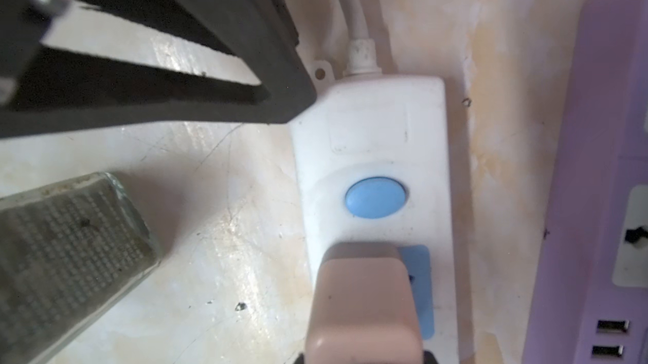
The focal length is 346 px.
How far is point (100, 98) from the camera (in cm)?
7.0
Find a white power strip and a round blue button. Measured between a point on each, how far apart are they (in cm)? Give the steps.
White power strip: at (376, 132), depth ≈ 10.9 cm
Round blue button: at (374, 198), depth ≈ 11.0 cm
Offset across the image ≈ 1.9 cm
Depth offset = 11.0 − 10.9 = 0.1 cm
Total distance = √(offset across the image² + depth offset²) = √(1.9² + 0.1²) = 1.9 cm
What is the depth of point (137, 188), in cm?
14.1
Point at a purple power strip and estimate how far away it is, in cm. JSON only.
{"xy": [594, 201], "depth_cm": 11.8}
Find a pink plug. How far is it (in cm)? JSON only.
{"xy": [363, 309], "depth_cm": 7.9}
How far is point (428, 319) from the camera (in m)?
0.122
